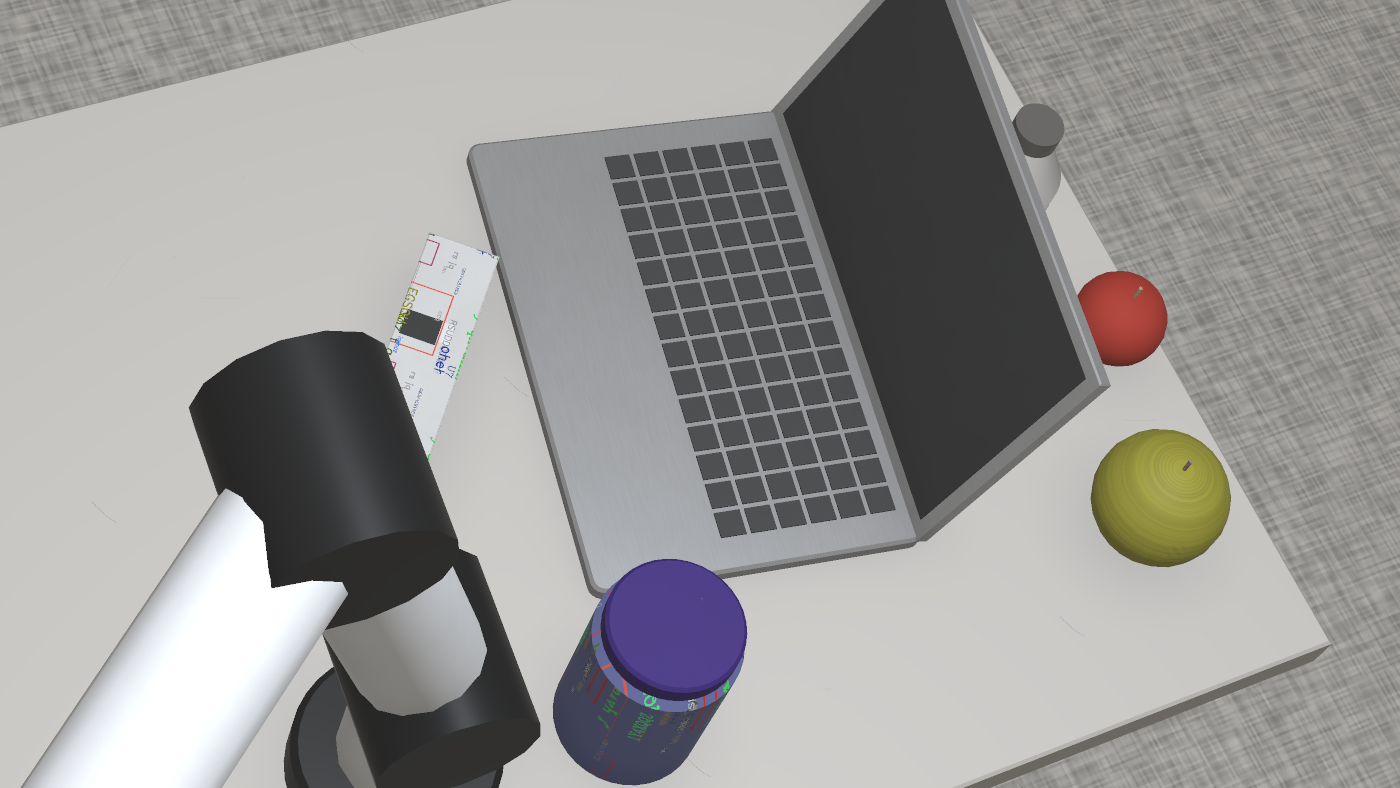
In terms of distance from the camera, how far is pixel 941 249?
5.694 feet

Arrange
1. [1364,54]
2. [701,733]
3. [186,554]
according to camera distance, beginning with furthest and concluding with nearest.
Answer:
[1364,54] → [701,733] → [186,554]

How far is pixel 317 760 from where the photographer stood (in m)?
1.577

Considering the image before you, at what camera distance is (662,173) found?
1.836 metres

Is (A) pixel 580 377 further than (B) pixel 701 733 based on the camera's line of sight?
Yes

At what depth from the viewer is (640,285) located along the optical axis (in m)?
1.794

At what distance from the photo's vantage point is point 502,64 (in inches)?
73.31

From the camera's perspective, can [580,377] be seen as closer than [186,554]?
No

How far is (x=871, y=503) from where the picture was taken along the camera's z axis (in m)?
1.758

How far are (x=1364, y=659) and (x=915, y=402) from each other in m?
1.285

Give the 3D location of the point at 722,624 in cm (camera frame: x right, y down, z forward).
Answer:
(1.2, 12.1, 156.2)

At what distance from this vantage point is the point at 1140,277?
1.838 metres

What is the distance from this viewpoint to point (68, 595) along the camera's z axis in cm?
162.6

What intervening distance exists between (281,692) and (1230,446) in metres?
1.901

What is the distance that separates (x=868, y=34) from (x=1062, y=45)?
142.3 cm

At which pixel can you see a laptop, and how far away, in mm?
(791, 309), 1810 mm

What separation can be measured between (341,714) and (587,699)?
13.2cm

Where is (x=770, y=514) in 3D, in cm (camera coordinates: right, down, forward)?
(4.1, 7.1, 173.9)
